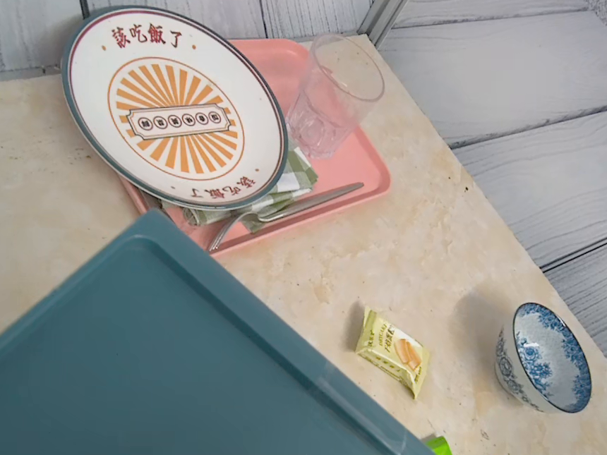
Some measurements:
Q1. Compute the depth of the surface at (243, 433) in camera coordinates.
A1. Roughly 11.7 cm.

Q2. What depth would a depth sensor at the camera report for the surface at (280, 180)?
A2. Roughly 47.0 cm.

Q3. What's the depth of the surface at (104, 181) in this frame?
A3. Roughly 39.8 cm.

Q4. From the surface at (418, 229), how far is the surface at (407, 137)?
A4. Roughly 14.6 cm.

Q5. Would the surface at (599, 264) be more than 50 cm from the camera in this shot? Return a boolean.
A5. True

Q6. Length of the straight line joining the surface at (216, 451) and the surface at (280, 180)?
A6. Roughly 37.1 cm.

